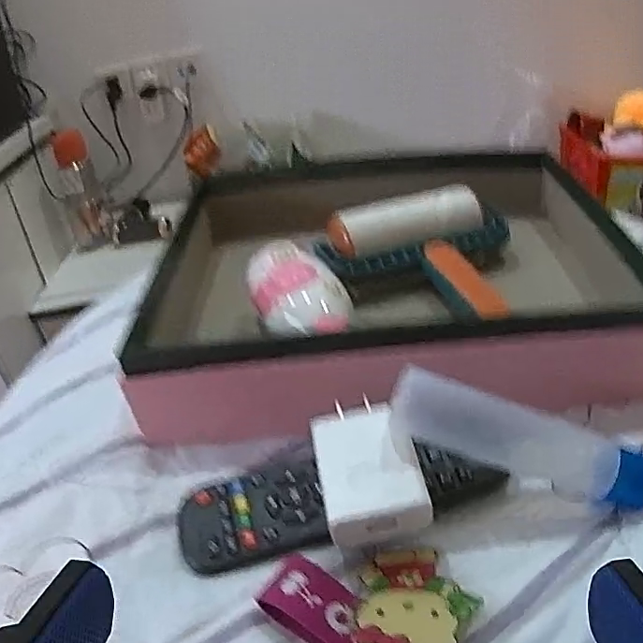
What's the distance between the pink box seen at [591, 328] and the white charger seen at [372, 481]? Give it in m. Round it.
0.12 m

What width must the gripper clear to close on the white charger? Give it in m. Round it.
0.04 m

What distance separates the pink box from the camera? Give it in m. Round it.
0.25 m

